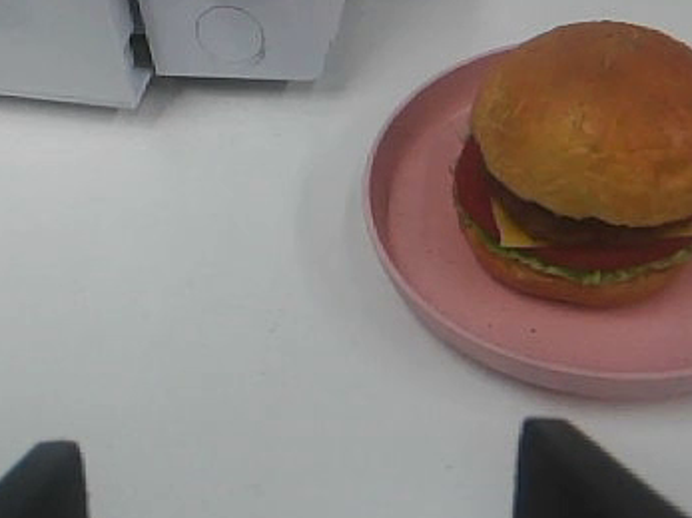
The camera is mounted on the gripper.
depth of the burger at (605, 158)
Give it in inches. 14.6 inches
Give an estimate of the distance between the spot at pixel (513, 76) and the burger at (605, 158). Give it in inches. 2.1 inches
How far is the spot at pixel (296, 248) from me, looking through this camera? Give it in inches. 18.4 inches
